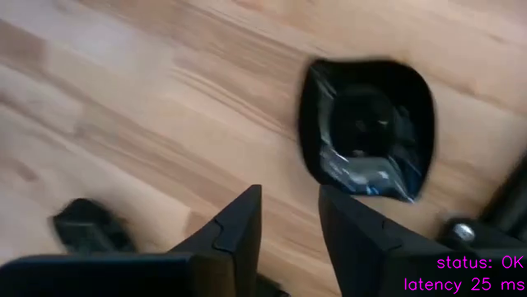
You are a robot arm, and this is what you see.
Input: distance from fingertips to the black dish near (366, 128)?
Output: Right now, the black dish near (366, 128) is 9.1 cm from the gripper tips.
